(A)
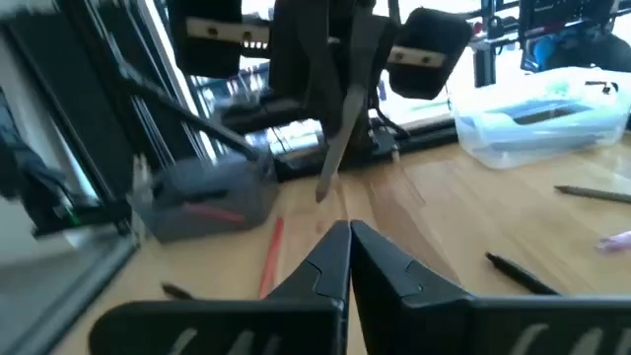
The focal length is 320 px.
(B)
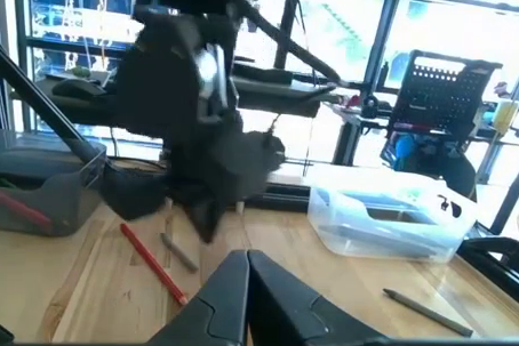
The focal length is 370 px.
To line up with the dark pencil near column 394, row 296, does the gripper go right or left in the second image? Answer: right
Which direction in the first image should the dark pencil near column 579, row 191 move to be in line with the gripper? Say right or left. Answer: left
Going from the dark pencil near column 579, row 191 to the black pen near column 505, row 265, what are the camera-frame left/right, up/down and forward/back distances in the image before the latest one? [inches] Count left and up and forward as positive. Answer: (4.7, -2.4, -2.7)
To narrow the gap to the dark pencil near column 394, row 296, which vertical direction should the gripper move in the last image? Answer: down
